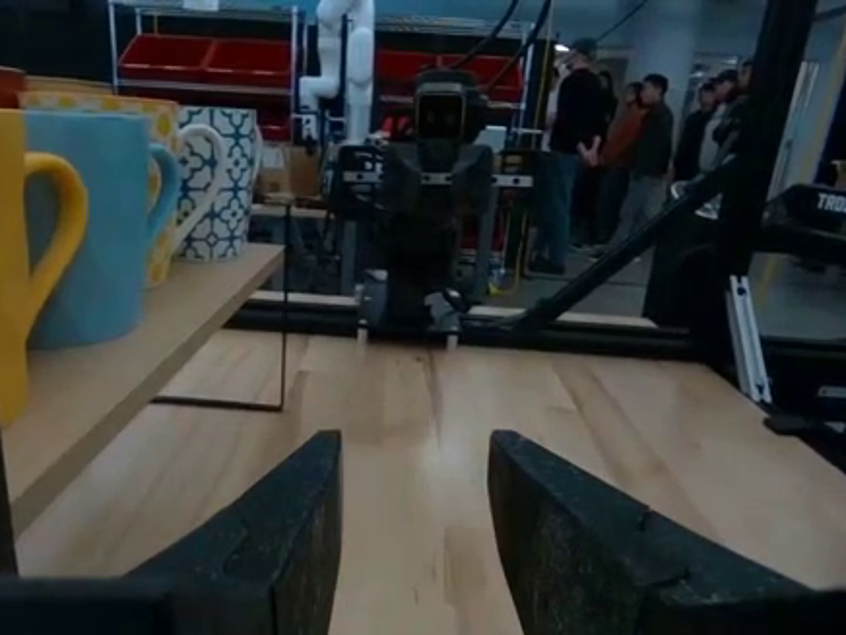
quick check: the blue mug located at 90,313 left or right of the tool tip left
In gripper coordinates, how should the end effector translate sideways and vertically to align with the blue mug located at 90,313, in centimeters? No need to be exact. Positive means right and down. (-13, 2)
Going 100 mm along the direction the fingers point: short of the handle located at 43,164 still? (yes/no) Yes.
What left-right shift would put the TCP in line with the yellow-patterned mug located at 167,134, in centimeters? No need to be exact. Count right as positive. -12
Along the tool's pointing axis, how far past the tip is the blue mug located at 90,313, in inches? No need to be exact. 7
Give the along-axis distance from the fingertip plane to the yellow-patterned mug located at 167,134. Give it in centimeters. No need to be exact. 27
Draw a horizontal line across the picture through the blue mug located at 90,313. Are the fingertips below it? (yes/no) Yes.
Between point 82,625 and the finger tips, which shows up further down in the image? Point 82,625.
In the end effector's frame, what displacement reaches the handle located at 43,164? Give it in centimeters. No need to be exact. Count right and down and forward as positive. (-13, -4, 14)
